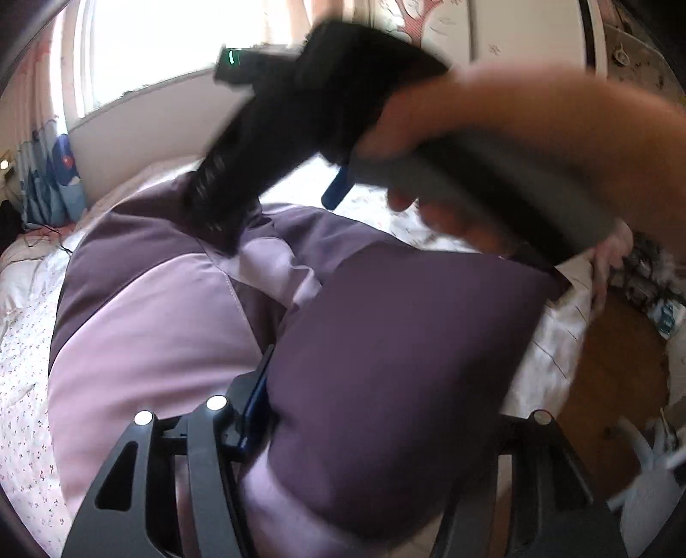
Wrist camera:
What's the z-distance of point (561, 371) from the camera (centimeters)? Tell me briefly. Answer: Seen from the camera, point (561, 371) lies at a depth of 23.6 centimeters.
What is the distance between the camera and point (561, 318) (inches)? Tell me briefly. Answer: Point (561, 318) has a depth from the camera of 11.5 inches.
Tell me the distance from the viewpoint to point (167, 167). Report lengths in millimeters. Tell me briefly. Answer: Point (167, 167) has a depth from the camera of 757 millimeters.
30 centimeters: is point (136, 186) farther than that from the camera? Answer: yes
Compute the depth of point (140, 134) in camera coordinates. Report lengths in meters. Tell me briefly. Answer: Relative to the camera, point (140, 134) sits at a depth of 0.676 meters.
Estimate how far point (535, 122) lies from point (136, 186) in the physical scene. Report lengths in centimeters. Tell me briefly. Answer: The actual distance between point (136, 186) and point (535, 122) is close to 105.5 centimeters.
